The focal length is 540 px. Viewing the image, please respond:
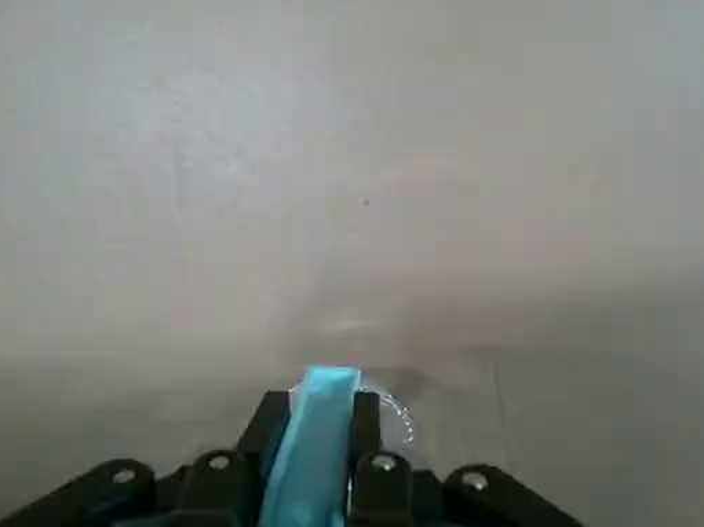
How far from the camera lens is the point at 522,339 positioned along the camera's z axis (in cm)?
29.6

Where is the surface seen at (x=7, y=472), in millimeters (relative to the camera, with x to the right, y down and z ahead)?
(-211, 128, 327)

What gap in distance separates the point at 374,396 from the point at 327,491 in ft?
0.087

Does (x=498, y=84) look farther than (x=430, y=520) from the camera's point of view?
Yes

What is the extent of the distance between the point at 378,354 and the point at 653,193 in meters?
0.172

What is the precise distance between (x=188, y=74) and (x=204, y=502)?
0.254m

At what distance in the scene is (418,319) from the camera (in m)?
0.299

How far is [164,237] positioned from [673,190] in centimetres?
27.9

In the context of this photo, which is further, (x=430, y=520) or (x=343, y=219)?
(x=343, y=219)

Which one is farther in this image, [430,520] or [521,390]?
[521,390]

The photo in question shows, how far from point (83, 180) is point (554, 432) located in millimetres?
303

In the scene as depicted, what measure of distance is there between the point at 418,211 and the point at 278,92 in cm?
10.0

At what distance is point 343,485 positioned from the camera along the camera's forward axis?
0.445 feet

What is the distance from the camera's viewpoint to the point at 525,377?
298 mm

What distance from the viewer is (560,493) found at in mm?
304

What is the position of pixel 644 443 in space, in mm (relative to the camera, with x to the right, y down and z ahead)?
(162, 100, 297)

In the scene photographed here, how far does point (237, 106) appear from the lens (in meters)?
0.293

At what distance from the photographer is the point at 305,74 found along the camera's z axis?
28.8 centimetres

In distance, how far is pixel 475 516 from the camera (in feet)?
0.318

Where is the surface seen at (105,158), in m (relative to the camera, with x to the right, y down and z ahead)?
(-0.141, -0.060, 0.301)

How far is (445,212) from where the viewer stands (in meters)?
0.291
